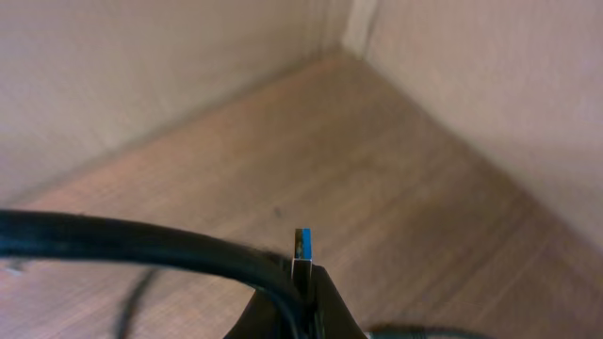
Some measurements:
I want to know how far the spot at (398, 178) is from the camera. About 10.8 inches.
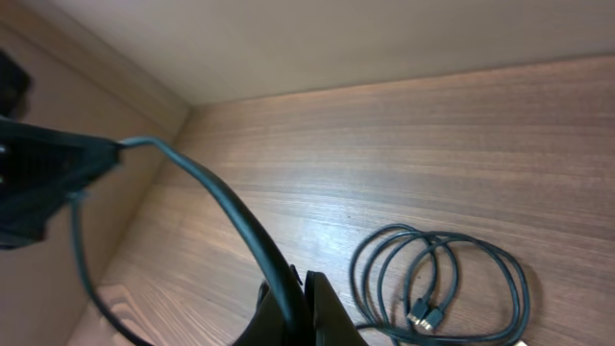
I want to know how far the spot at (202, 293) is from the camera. About 23.6 inches.
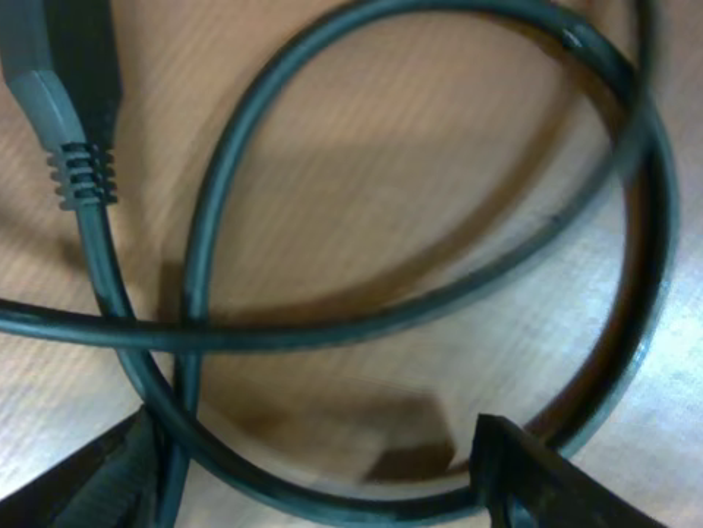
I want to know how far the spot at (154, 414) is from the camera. About 3.5 inches.
